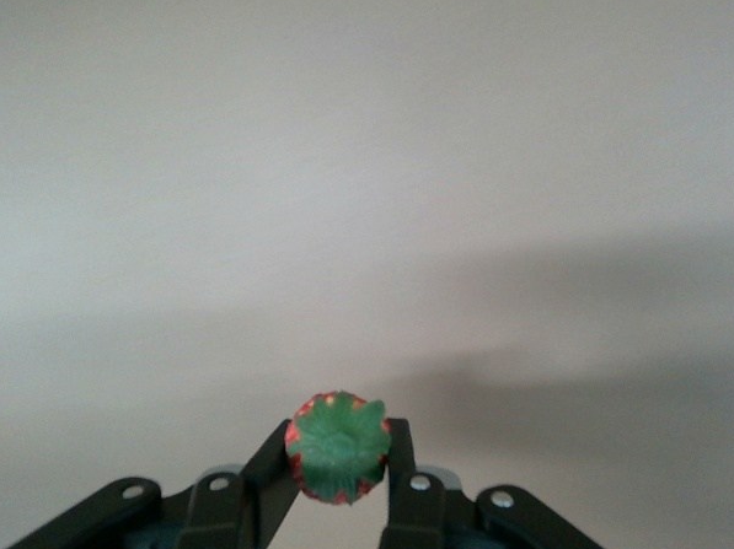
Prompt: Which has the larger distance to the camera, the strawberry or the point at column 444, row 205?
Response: point at column 444, row 205

